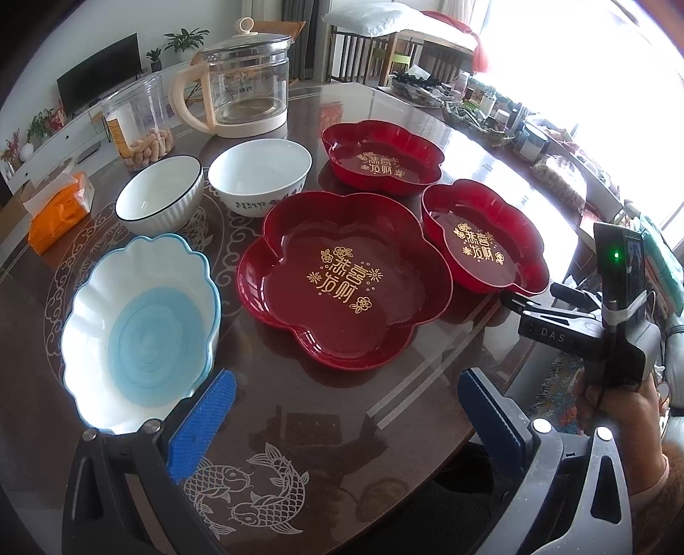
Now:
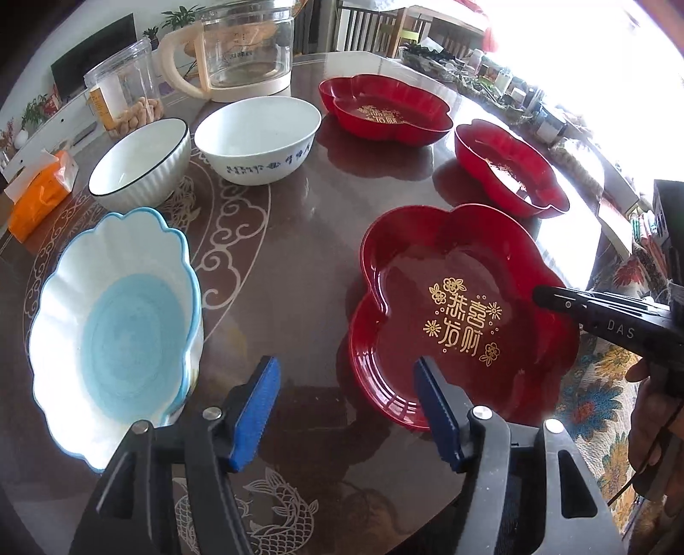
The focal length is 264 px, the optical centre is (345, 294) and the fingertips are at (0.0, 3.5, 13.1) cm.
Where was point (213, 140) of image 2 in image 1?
[223, 178]
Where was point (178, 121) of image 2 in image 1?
[192, 159]
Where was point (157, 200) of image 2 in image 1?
[177, 227]
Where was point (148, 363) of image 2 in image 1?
[169, 359]
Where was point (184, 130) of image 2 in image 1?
[199, 169]
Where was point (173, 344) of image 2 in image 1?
[193, 344]
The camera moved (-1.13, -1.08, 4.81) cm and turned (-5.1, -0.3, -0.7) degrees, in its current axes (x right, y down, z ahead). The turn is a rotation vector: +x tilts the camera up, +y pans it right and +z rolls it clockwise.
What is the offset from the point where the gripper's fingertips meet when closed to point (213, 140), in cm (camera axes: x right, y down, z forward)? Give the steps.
Match in image 1: (223, 178)
Lens distortion: too large to triangulate
Estimated depth ≈ 18.7 cm
Right of the camera ≈ -12.0 cm
Down from the camera ≈ -14.0 cm
Offset = (right, down, depth) − fingertips = (-12.0, -14.0, 18.7) − (0.0, 3.5, 13.1) = (-12.0, -17.5, 5.6) cm
Would the fingertips close on that exact spot? no
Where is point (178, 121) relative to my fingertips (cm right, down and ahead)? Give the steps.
Match in image 1: (192, 159)
Lens distortion: too large to triangulate
Estimated depth ≈ 17.5 cm
Right of the camera ≈ -16.3 cm
Down from the camera ≈ -16.8 cm
Offset = (right, down, depth) − fingertips = (-16.3, -16.8, 17.5) − (0.0, 3.5, 13.1) = (-16.3, -20.3, 4.4) cm
Would the fingertips close on that exact spot? no
